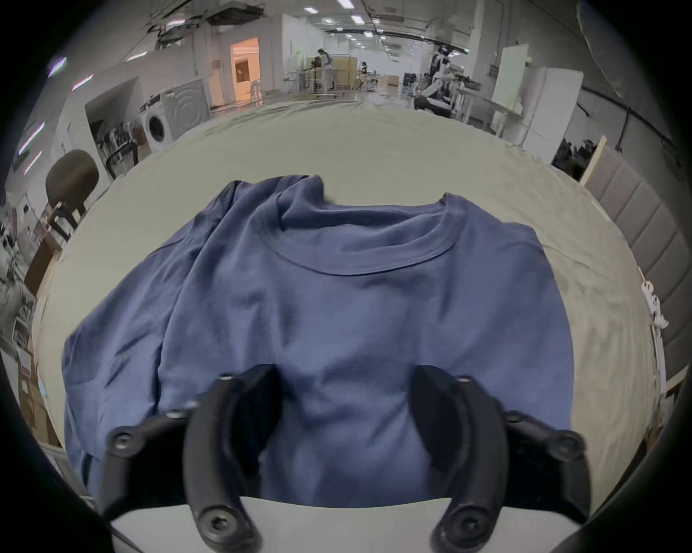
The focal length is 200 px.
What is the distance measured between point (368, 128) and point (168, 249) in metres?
0.368

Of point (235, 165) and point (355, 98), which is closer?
point (235, 165)

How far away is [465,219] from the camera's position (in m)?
0.178

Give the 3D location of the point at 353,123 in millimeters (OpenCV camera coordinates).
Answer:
(14, -310, 337)

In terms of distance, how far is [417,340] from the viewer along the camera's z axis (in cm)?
12.6

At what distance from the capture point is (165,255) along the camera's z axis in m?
0.132

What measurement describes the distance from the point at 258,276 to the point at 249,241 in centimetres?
4.0

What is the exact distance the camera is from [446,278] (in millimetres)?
148

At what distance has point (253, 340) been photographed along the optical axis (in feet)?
0.416

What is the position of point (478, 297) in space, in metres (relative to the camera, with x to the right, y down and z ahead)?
(0.103, 0.016, 0.138)

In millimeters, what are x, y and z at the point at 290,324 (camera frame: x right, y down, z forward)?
(-38, 32, 133)

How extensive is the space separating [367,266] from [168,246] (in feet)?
0.575

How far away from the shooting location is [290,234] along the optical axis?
174 millimetres

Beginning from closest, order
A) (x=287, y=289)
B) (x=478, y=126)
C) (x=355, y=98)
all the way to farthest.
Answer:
(x=287, y=289) < (x=478, y=126) < (x=355, y=98)

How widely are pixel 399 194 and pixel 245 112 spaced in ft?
2.323

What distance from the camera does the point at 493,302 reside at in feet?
0.438

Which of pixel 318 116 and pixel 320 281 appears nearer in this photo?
pixel 320 281

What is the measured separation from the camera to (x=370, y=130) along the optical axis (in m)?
0.306

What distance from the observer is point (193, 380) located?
0.358 ft

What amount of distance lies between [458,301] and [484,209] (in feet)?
0.382

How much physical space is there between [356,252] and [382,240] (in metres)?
0.025

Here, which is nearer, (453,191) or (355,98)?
(453,191)

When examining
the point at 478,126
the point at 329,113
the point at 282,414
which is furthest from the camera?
the point at 478,126
